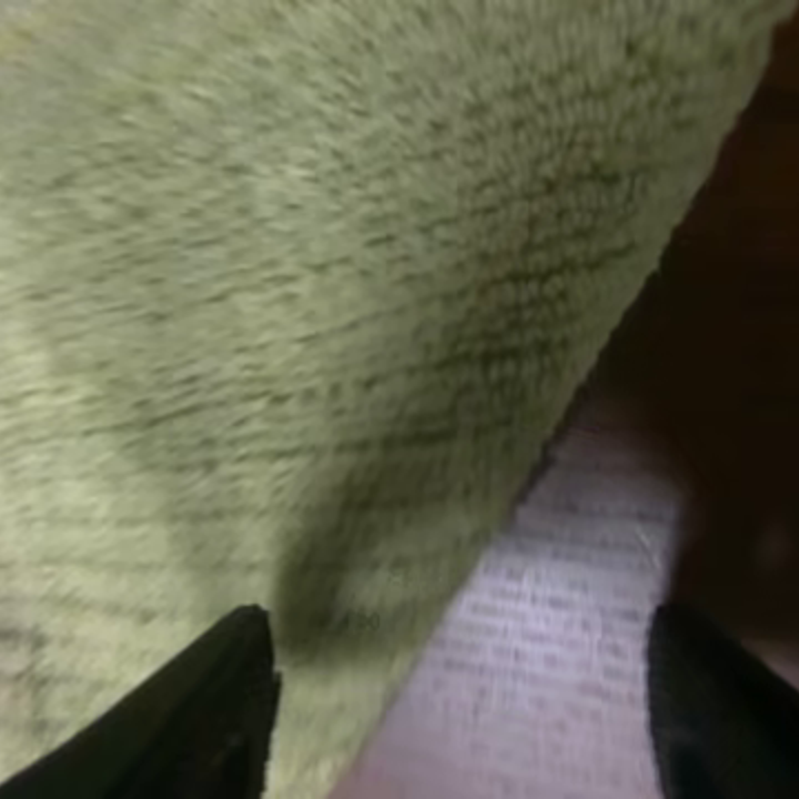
<question>Across and up/down, how far is the cloth @ (203, 256) from where the TCP is pointing?</question>
<answer>3.8 cm to the left and 4.5 cm up in the gripper frame.</answer>
<question>What advance is still needed to bring the fingertips level with the cloth @ (203, 256)?</question>
<answer>Still 3.6 cm.</answer>
